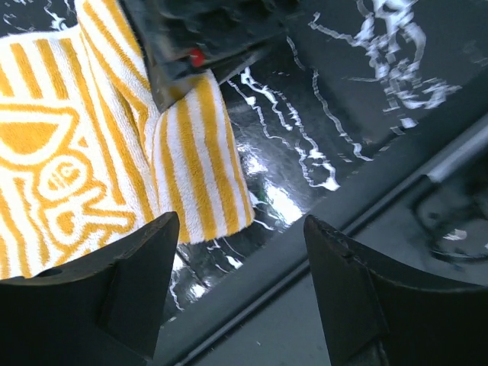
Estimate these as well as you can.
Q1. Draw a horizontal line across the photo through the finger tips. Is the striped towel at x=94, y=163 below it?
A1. No.

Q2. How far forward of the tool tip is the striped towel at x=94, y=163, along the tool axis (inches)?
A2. The striped towel at x=94, y=163: 2.9 inches.

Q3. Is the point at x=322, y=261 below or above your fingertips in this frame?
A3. The point at x=322, y=261 appears below the fingertips in the frame.

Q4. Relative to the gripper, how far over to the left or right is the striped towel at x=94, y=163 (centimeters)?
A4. Just about 11.1 centimeters to the left.

